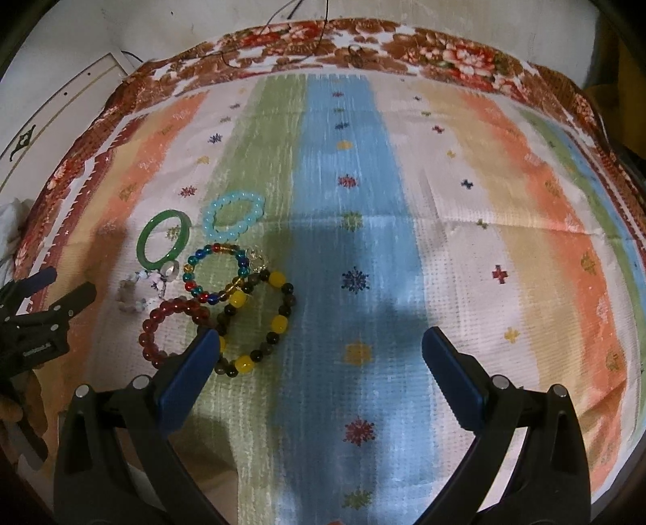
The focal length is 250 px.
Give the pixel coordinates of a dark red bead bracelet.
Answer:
(172, 329)

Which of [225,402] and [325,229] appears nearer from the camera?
[225,402]

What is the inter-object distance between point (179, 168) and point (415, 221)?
1.025 feet

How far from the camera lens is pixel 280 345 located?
17.8 centimetres

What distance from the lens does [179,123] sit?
36.2cm

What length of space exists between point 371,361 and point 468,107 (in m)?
0.492

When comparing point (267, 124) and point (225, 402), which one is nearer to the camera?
point (225, 402)

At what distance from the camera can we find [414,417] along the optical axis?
14.4 centimetres

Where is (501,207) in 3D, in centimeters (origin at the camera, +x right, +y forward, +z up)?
(21.1, 23.2, 6.4)

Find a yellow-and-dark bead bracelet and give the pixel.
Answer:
(259, 323)

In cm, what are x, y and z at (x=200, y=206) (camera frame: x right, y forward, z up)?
(-13.9, 25.1, 6.1)

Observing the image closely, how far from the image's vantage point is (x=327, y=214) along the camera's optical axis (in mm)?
235

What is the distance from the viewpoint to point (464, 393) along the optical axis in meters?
0.067

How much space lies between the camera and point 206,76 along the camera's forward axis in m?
0.479

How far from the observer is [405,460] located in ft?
0.419

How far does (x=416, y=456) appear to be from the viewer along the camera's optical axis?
128 mm

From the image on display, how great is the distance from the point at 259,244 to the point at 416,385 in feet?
0.585

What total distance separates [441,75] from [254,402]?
0.742 meters

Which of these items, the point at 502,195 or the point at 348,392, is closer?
the point at 348,392
